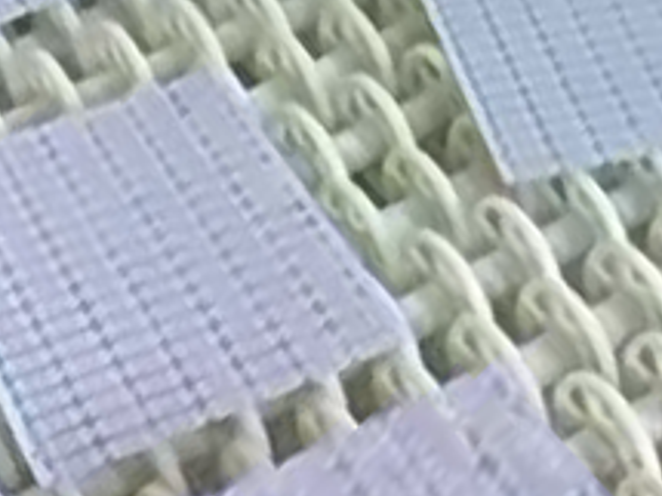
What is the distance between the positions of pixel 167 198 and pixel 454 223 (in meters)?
0.083

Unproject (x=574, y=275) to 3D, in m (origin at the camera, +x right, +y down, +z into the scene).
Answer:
(0.070, 0.008, 0.546)

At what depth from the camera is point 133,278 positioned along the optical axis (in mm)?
525

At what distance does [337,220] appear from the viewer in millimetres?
548

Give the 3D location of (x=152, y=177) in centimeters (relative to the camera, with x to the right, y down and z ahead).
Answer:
(-5.1, -2.0, 55.4)

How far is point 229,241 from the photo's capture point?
20.97 inches

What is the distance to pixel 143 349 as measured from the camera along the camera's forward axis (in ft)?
1.657

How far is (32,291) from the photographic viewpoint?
524 mm

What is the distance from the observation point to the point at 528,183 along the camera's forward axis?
54.7cm

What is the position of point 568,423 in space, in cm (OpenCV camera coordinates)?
(6.3, 4.7, 49.9)

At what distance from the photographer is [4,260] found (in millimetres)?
533

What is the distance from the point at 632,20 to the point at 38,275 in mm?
203

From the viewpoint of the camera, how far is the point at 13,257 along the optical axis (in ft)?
1.749

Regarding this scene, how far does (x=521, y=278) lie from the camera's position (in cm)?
53.6
